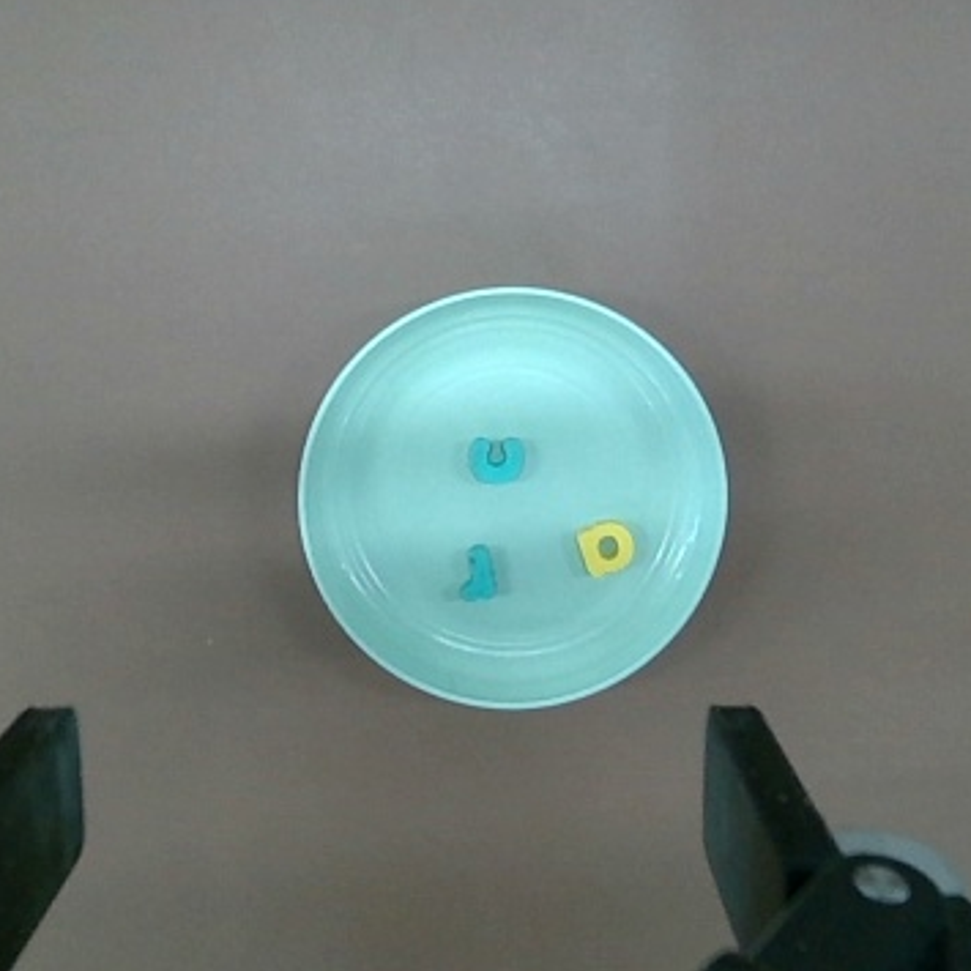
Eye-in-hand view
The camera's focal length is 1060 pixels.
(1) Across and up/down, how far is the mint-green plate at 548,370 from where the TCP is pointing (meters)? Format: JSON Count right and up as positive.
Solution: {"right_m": 0.050, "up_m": 0.013}
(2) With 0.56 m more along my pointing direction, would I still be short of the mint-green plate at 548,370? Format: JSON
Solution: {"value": false}
